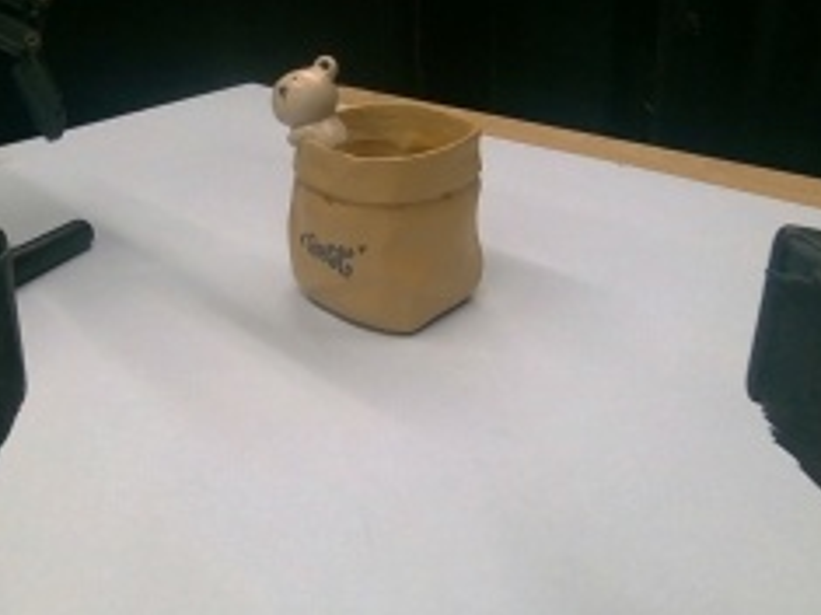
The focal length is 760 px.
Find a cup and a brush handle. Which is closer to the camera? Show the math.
Cup: at (386, 218), depth ~ 29.0 cm
Brush handle: at (50, 249), depth ~ 39.3 cm
Depths: 29.0 < 39.3
Closer: cup
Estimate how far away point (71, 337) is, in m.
0.329
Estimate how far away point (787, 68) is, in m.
1.875
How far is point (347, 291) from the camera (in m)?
0.310
